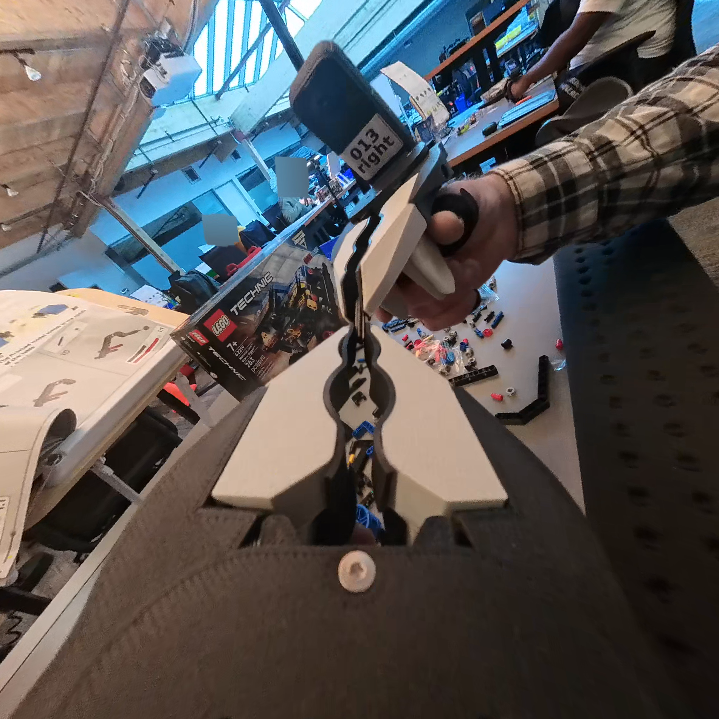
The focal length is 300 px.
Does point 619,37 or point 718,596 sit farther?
point 619,37

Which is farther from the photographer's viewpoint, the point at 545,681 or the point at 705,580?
the point at 705,580

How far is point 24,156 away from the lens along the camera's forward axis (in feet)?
14.264

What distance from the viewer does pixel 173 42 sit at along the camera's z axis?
3.659 m

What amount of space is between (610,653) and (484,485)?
0.094 ft

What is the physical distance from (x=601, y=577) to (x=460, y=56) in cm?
289.7

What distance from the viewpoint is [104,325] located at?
1.373 ft

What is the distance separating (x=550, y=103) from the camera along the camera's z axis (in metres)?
1.198

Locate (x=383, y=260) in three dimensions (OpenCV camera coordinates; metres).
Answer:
(0.012, -0.048, 0.146)

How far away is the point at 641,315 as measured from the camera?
23.9 centimetres

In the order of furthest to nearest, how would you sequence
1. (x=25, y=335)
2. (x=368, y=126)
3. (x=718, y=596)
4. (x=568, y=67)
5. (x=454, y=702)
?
(x=568, y=67) → (x=25, y=335) → (x=368, y=126) → (x=718, y=596) → (x=454, y=702)

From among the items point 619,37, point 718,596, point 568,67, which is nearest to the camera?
point 718,596

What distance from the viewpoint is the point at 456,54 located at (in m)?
1.979

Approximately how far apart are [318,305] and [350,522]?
32.9 centimetres

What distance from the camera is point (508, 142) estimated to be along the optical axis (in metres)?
1.404

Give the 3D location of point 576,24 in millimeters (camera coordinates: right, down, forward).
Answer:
(812, -1253, 1139)

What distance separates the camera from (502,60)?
2.339 m

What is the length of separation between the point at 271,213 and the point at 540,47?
3111 mm

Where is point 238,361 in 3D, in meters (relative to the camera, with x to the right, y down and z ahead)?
(-0.145, 0.002, 0.365)

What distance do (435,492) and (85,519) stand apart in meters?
1.568

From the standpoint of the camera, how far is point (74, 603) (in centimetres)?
42.1

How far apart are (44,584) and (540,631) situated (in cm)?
323.2

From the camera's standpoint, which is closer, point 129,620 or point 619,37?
point 129,620
